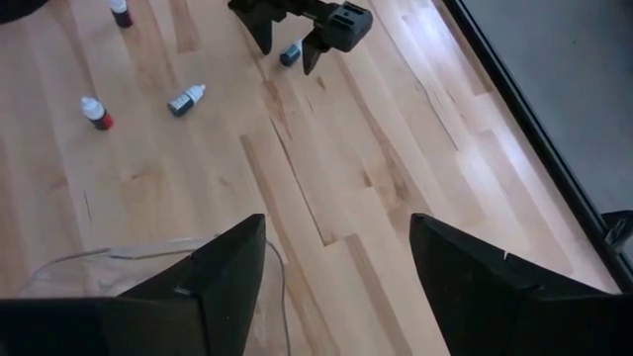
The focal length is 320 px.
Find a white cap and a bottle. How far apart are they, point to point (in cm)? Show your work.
White cap: at (93, 109), depth ≈ 31.5 cm
Bottle: at (183, 103), depth ≈ 35.8 cm
Gap across the image ≈ 7.4 cm
Depth gap = 35.8 - 31.5 = 4.3 cm
Straight-line distance = sqrt(gap across the image^2 + depth gap^2) = sqrt(7.4^2 + 4.3^2) = 8.6 cm
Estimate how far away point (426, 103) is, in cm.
46.2
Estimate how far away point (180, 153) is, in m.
0.357
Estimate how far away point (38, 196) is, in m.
0.310
